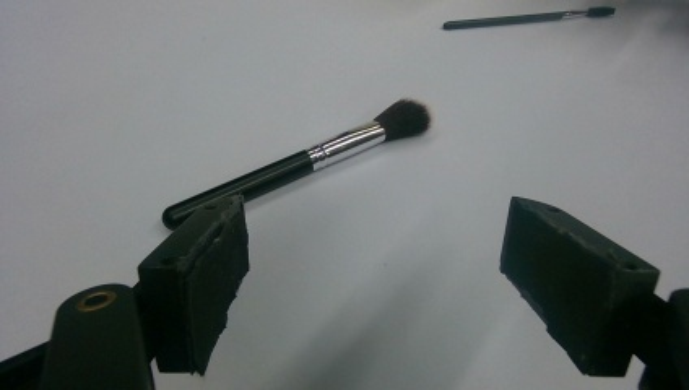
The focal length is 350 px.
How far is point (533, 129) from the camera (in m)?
0.22
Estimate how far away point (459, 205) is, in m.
0.18
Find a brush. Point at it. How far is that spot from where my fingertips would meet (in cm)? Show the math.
Where the fingertips would meet: at (374, 218), depth ≈ 11.4 cm
Brush: at (403, 121), depth ≈ 20.5 cm
Forward = object depth − fingertip depth = 20.5 − 11.4 = 9.1 cm
Right of the fingertips ≈ 2.5 cm
Down from the fingertips ≈ -5.1 cm
Total distance = √(forward² + right² + down²) = √(9.1² + 2.5² + (-5.1)²) = 10.7 cm
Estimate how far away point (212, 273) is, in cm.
7.5
